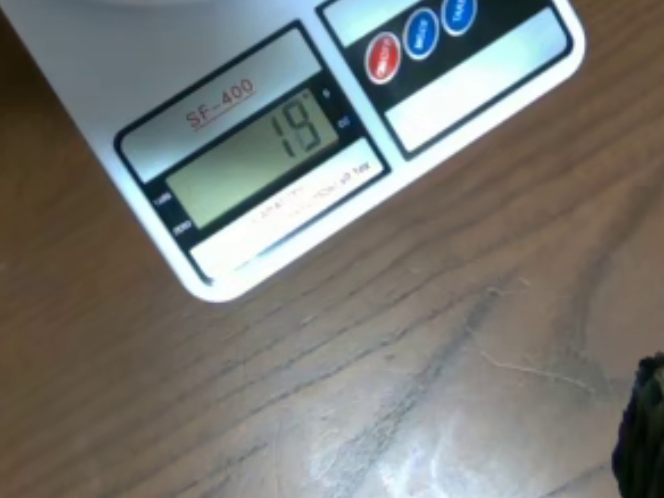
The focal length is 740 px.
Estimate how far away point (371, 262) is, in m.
0.246
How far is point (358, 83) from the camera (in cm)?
22.9
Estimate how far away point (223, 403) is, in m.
0.241
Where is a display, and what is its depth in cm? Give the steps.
Pixel: (289, 135)
Edge pixels: (180, 204), (322, 114)
Size in the image = √((322 − 180)² + (204 − 114)²) = 168 px
Actual size ≈ 5.1 cm
Depth = focal length × actual size / size in the image = 740 × 5.1 / 168 = 22.5 cm
